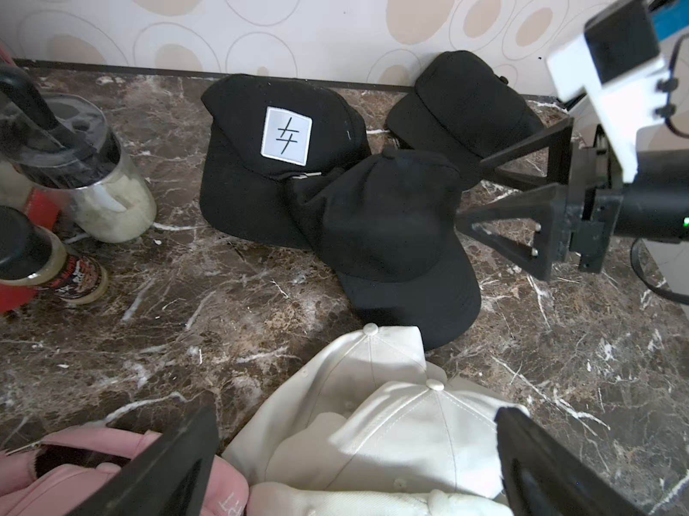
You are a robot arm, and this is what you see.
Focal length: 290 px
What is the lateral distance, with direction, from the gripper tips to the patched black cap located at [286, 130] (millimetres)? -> Close to 72 millimetres to the left.
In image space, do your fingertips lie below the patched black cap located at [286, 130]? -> Yes.
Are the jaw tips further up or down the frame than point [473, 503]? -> In the frame, the jaw tips appear further up.
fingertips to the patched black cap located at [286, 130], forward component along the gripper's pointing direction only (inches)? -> 10.8 inches forward.
